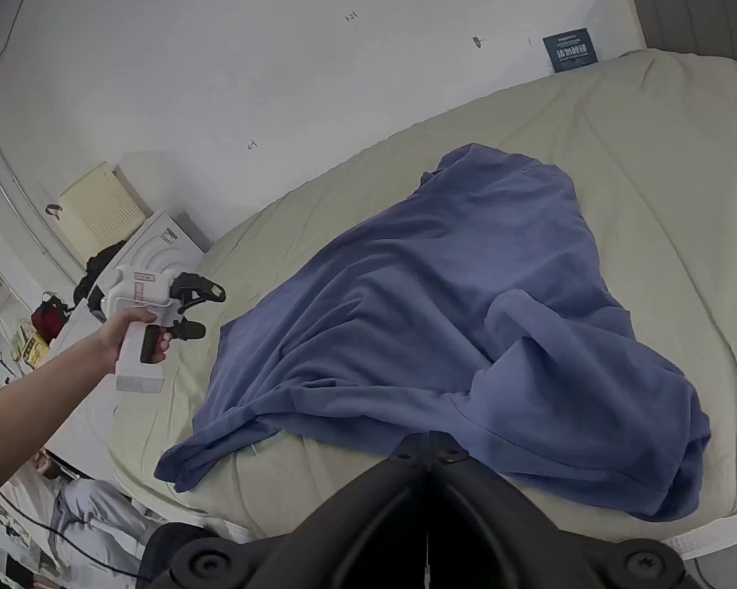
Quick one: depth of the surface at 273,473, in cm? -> 29.0 cm
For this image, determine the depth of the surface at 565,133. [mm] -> 406 mm
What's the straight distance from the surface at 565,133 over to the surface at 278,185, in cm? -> 122.1 cm
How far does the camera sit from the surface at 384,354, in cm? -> 27.0 cm
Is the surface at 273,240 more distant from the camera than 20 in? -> yes
